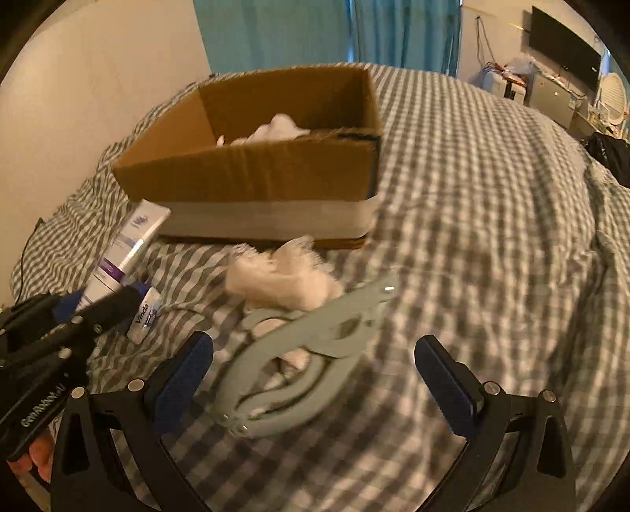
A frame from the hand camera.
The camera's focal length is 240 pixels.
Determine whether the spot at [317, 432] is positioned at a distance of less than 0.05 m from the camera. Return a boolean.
false
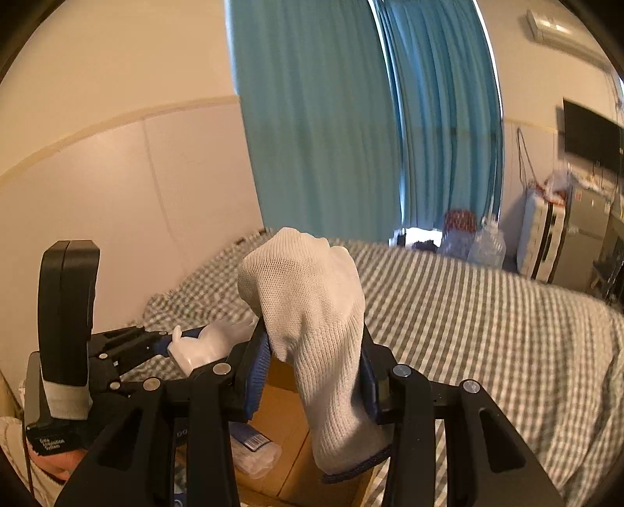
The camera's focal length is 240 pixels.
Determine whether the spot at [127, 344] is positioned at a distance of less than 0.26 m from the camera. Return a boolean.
true
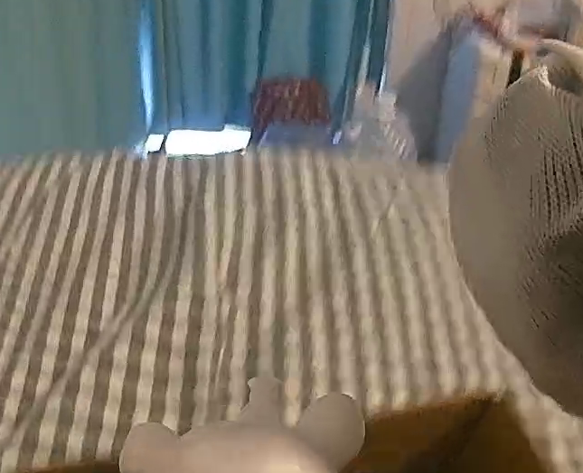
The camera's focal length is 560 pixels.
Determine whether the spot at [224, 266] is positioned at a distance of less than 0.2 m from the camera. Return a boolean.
false
